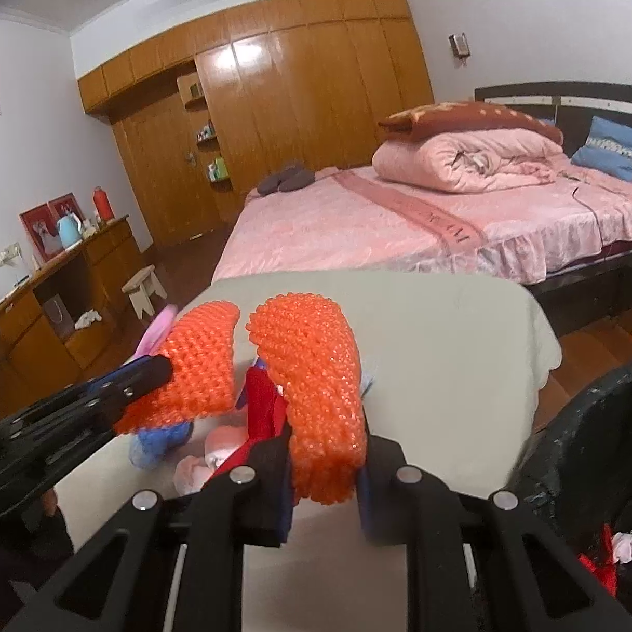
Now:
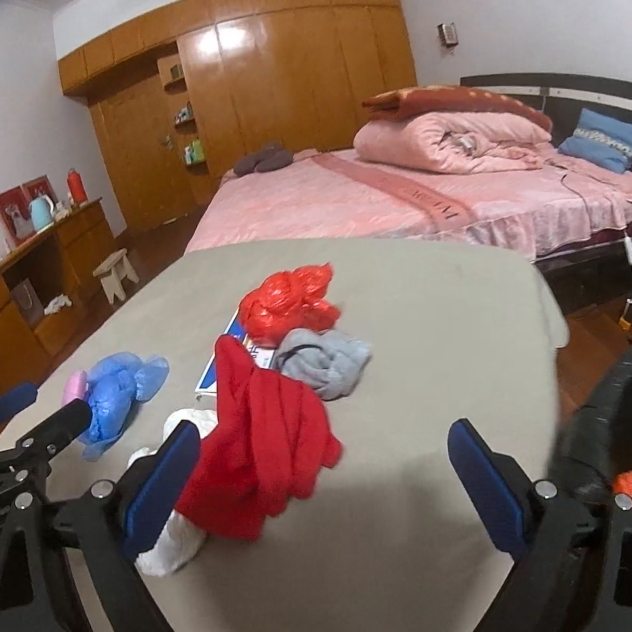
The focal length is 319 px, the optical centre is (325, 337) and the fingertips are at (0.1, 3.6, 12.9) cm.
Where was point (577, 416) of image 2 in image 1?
[535, 439]
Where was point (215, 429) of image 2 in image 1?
[246, 444]
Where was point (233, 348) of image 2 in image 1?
[261, 377]
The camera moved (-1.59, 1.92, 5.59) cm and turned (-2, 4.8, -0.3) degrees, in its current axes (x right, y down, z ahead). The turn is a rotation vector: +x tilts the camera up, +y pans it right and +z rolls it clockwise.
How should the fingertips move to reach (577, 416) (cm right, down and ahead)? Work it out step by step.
Same point in image 1: (535, 439)
Lens distortion: too large to triangulate
Depth ~ 14.6 cm
Right of the camera ~ 15.5 cm
Down from the camera ~ 4.8 cm
From the fingertips = (right, down, depth) - fingertips = (15.5, 4.8, 14.6) - (0.1, 3.6, 12.9) = (15.4, 1.2, 1.7) cm
If I closed now, would that point be between the fingertips? no
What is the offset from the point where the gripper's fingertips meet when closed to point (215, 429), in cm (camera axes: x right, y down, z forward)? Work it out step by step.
Same point in image 1: (246, 444)
Lens distortion: small
Corrected for the turn = (246, 444) rotated by (2, -4.8, 0.3) degrees = (217, 434)
Shift in y = 434 - 429 = 5 px, too small to triangulate
Depth ~ 16.6 cm
Right of the camera ~ -6.2 cm
Down from the camera ~ 5.1 cm
From the fingertips = (right, down, depth) - fingertips = (-6.2, 5.1, 16.6) - (0.1, 3.6, 12.9) = (-6.3, 1.5, 3.7) cm
If I closed now, would that point be between the fingertips? no
